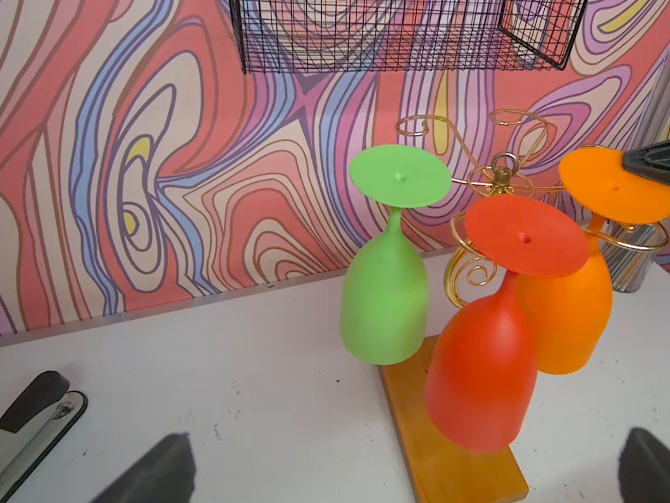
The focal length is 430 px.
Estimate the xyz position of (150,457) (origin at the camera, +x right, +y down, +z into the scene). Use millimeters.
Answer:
(-35, 37, 91)

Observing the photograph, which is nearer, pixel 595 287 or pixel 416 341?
pixel 595 287

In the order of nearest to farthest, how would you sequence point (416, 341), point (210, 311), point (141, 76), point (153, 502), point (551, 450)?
point (153, 502) → point (416, 341) → point (551, 450) → point (141, 76) → point (210, 311)

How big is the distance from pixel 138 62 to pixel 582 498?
2.294ft

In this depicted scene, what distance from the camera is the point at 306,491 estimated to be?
1.601 ft

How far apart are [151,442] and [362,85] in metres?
0.505

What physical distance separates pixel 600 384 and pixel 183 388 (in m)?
0.564

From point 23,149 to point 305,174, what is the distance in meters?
0.341

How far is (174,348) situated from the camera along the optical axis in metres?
0.644

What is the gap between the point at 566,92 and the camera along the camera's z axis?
694 millimetres

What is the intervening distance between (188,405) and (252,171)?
30.3cm

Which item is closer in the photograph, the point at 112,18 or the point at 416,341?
the point at 416,341

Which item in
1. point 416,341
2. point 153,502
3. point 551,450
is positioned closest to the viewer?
point 153,502

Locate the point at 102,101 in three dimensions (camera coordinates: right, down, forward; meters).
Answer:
(-0.276, -0.172, 0.548)

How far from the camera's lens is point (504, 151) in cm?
73.2

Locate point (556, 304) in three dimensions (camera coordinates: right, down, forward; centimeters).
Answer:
(16.6, 3.7, 29.9)

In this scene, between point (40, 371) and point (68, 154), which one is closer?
point (68, 154)

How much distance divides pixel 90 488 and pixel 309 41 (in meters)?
0.543

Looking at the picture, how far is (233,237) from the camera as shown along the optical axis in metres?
0.697

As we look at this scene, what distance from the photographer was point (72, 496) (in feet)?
1.652

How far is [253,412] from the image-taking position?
1.843 ft

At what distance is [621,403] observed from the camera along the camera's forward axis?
53.8cm

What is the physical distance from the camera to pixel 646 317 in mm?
647
